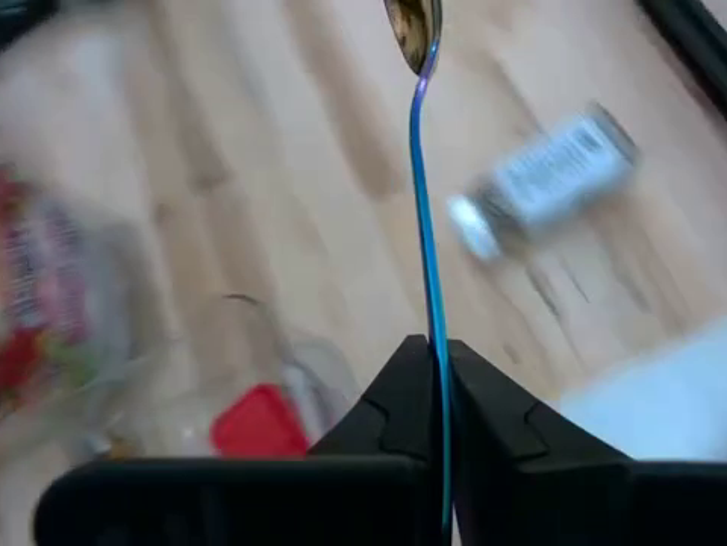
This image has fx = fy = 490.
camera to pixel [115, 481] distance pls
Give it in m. ~0.035m.
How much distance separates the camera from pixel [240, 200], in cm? ~40.4cm.
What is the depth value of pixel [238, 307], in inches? ~15.1in.
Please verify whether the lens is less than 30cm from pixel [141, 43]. No.
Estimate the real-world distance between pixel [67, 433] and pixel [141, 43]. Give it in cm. ~36.0cm.
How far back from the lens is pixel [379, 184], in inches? ~14.3in.
